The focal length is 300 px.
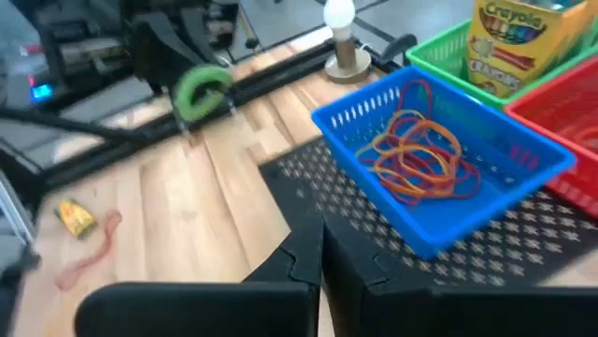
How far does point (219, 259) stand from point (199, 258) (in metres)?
0.03

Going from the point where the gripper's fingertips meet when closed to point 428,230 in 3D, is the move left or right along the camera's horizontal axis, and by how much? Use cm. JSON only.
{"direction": "right", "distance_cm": 8.9}

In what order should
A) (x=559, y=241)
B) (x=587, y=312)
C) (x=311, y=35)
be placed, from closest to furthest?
(x=587, y=312)
(x=559, y=241)
(x=311, y=35)

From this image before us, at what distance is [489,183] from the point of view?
241 mm

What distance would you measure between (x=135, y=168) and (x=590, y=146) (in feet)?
2.15

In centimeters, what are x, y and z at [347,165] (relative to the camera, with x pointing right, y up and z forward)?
(4.2, 0.5, 25.4)

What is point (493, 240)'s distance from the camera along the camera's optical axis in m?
0.22

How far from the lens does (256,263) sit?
1.304ft

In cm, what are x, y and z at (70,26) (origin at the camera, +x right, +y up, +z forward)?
(-16.4, 10.4, 21.6)

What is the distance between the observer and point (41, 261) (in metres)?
0.48

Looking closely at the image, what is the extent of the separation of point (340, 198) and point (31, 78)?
952 mm

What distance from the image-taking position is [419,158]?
26.5 cm

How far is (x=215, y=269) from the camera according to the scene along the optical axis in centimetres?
40.5

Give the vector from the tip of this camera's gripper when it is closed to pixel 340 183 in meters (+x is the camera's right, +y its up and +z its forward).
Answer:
(0.030, 0.006, 0.172)

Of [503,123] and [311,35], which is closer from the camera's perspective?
[503,123]

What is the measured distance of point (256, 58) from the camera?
30.69 inches

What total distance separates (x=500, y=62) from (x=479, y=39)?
28mm

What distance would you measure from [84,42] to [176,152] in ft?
1.25

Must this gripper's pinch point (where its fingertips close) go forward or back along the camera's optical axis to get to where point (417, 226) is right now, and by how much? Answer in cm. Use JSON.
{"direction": "forward", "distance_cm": 6.6}

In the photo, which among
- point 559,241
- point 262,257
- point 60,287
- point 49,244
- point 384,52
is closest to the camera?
point 559,241

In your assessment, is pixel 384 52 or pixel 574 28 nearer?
pixel 574 28

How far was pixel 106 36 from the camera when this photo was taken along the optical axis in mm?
241

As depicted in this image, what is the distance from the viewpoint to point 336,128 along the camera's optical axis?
0.28m

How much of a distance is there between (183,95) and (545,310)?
23.7 cm

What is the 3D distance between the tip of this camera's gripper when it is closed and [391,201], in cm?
9.5

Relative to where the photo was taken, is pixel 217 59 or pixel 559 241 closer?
pixel 559 241

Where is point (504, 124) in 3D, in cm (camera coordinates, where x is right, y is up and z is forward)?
(15.0, 3.3, 21.6)
